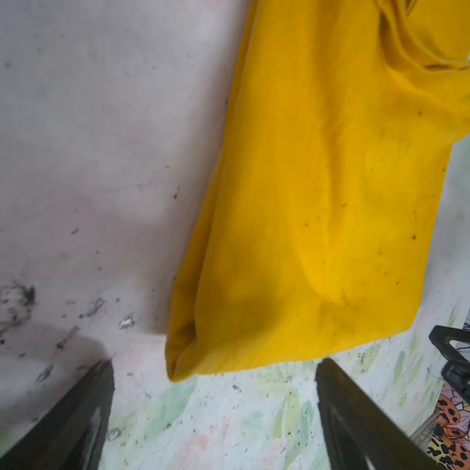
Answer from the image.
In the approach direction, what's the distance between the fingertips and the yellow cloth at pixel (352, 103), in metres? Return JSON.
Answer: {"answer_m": 0.061}
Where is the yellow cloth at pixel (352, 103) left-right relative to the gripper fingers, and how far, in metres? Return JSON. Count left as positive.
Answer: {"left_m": -0.060}
